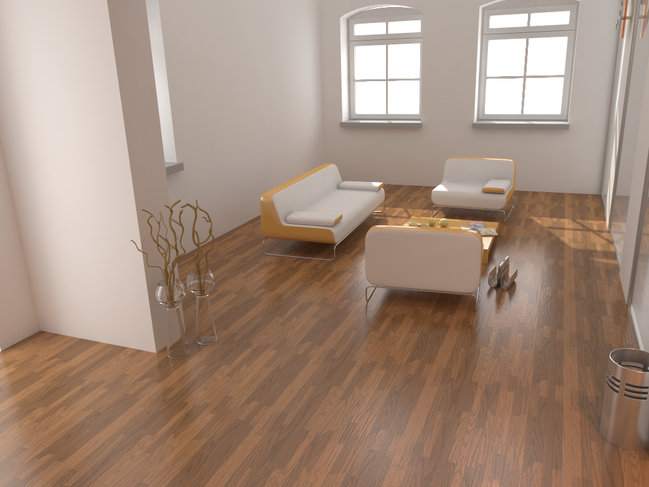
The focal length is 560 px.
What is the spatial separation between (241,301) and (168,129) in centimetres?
210

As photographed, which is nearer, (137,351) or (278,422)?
(278,422)

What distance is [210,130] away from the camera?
636 cm

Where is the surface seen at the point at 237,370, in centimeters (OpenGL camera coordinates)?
(-58, -85, -374)

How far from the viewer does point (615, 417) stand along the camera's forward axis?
2.87 m

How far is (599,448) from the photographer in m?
2.88

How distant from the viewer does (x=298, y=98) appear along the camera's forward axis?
331 inches

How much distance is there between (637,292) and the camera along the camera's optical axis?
4.18 metres

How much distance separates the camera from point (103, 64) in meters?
3.45

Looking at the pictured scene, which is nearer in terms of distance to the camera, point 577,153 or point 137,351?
point 137,351

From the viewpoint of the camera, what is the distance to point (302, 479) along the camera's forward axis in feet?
9.00

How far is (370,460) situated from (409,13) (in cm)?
751

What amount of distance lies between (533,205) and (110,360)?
19.2ft

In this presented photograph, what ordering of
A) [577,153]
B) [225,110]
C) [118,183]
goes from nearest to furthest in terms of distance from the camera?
[118,183]
[225,110]
[577,153]

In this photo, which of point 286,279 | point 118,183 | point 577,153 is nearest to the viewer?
point 118,183

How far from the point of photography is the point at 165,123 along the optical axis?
575 cm

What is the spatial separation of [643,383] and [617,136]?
4.46 metres

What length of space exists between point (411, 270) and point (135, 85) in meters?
2.44

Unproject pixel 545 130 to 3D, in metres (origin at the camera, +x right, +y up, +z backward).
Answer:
(3.18, 1.62, -8.10)

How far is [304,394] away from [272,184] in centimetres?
481

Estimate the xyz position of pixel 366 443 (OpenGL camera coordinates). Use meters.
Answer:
(0.22, -1.06, -2.98)

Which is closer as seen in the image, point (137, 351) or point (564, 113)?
point (137, 351)

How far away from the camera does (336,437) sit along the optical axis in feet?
9.97
